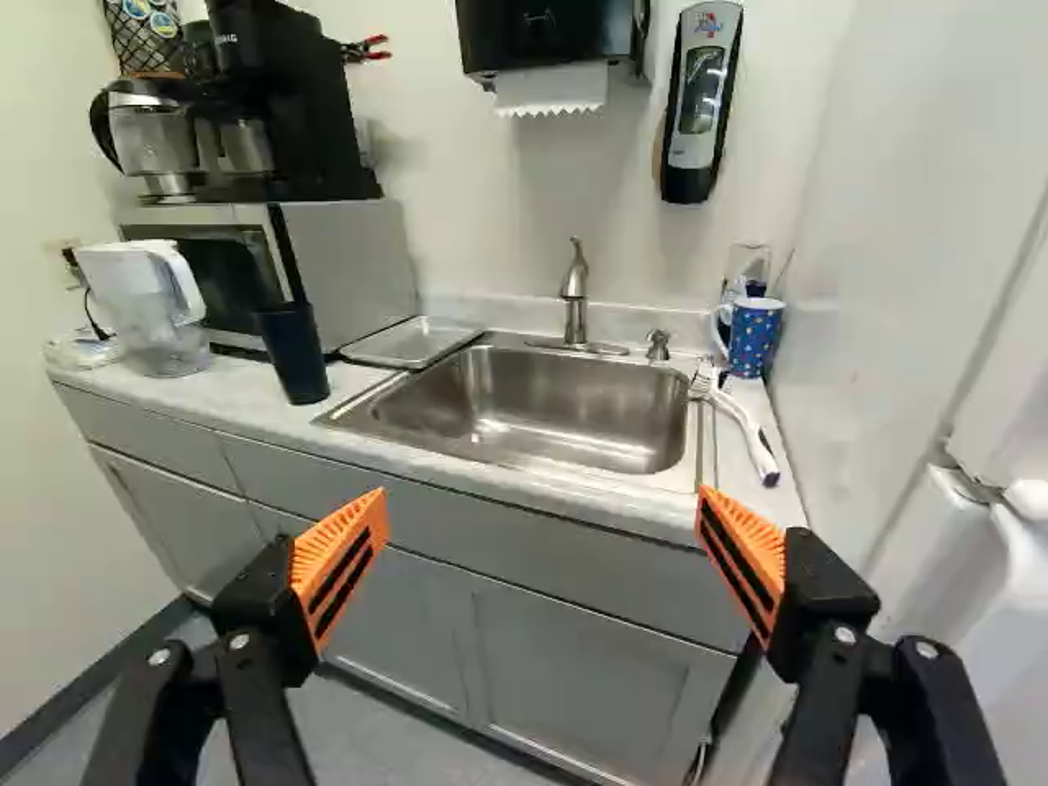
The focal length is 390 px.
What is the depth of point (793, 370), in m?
0.586
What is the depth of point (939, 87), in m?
0.289
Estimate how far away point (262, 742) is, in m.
0.080
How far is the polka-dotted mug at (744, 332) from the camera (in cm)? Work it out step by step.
Actual size: about 14.7 cm
Endpoints: (736, 376), (751, 297)
Apparent size = sqrt((751 - 736)^2 + (376 - 297)^2) = 80 px
Distance from the camera = focal length * actual size / apparent size = 390 * 14.7 / 80 = 71.7 cm
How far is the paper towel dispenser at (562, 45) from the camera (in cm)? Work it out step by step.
Actual size: about 28.7 cm
Endpoints: (460, 45), (637, 45)
Apparent size = 637 - 460 = 177 px
Distance from the camera = focal length * actual size / apparent size = 390 * 28.7 / 177 = 63.2 cm
